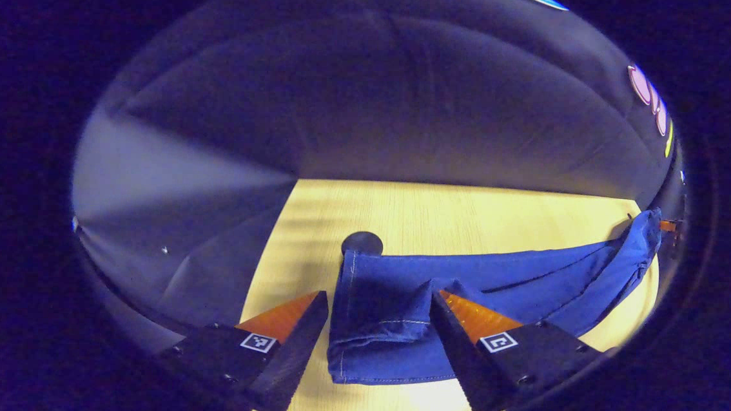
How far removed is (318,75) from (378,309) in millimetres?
264

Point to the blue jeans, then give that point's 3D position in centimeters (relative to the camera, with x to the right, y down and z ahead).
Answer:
(520,283), at (20.4, 12.1, 19.9)

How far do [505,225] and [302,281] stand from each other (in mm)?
307

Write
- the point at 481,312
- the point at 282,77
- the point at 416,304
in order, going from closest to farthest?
1. the point at 481,312
2. the point at 282,77
3. the point at 416,304

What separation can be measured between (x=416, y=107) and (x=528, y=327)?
201mm

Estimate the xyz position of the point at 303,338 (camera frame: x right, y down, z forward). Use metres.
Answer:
(-0.037, 0.088, 0.093)

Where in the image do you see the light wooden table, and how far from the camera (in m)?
(456, 212), 0.284 m

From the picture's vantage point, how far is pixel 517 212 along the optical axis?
27.5 centimetres

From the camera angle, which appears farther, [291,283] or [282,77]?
[291,283]

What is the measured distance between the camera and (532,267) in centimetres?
20.5

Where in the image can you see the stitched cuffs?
(378, 348)

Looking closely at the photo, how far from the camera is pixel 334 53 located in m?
0.110

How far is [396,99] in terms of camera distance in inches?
6.19

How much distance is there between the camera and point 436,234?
0.266 metres

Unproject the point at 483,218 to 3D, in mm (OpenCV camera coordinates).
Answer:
(178, 23, 274)

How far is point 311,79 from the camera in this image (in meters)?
0.138

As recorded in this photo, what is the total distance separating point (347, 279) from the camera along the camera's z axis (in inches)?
9.10

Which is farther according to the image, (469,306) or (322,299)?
(322,299)

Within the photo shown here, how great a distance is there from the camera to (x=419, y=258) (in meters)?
0.237
